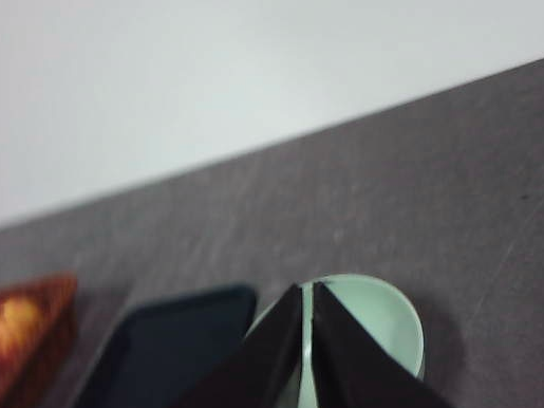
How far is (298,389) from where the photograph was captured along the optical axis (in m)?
0.110

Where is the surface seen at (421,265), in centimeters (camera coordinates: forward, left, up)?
(42.1, -13.4, -5.5)

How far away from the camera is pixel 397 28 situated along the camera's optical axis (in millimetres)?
637

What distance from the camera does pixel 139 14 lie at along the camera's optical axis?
0.691 meters

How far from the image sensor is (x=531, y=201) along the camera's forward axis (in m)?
0.425

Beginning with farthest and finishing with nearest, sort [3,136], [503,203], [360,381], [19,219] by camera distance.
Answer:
1. [19,219]
2. [3,136]
3. [503,203]
4. [360,381]

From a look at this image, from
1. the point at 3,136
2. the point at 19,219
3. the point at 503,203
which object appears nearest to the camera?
the point at 503,203

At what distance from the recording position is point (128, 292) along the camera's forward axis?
0.589 metres

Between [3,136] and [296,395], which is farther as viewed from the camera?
[3,136]

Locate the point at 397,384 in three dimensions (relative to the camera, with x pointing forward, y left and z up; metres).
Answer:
(0.078, -0.020, -0.029)

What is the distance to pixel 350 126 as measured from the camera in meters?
0.704

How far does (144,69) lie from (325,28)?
28.5 cm

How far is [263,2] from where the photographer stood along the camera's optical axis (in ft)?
2.130

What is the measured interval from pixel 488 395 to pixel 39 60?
759 millimetres

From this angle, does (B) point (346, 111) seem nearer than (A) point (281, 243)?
No

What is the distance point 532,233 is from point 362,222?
0.166 m

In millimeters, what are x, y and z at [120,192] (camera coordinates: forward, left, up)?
(864, 265, 20)

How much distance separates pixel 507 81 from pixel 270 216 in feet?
1.186

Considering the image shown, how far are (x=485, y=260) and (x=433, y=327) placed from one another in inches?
3.06

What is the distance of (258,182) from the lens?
0.681m

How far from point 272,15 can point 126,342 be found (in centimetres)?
45.5

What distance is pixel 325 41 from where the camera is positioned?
2.182 feet

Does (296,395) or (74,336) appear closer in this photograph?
(296,395)
